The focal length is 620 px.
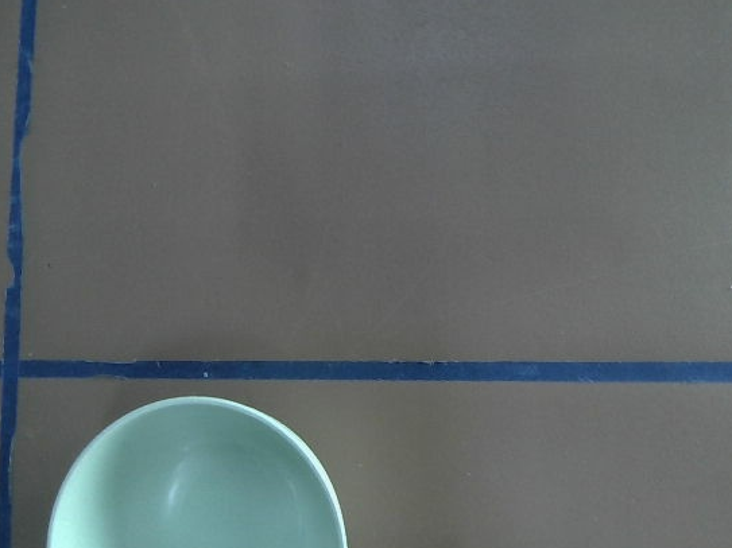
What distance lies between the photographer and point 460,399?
319 millimetres

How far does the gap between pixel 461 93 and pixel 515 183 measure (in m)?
0.056

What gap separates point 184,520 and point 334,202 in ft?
0.605

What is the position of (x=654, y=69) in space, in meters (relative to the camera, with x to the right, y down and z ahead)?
(0.148, -0.105, 0.318)

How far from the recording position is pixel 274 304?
1.095 ft

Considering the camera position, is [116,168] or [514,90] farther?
[116,168]

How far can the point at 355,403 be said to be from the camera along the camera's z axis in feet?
1.069

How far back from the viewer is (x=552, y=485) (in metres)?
0.312

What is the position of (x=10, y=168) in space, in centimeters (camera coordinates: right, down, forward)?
(-20.4, -6.0, 35.5)

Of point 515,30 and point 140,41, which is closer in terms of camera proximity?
point 515,30

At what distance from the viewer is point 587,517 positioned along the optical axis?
30.9 cm

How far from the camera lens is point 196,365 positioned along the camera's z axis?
33.7cm

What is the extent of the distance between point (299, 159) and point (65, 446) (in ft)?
0.667

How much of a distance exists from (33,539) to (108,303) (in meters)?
0.135

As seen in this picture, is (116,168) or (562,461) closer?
(562,461)

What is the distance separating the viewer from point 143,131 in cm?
34.8

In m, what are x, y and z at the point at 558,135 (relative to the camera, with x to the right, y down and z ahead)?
(0.100, -0.072, 0.321)

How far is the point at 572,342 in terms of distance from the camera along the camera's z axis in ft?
1.032

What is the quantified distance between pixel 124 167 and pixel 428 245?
0.175 meters

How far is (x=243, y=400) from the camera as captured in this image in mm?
334

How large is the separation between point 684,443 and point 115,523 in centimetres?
28.5
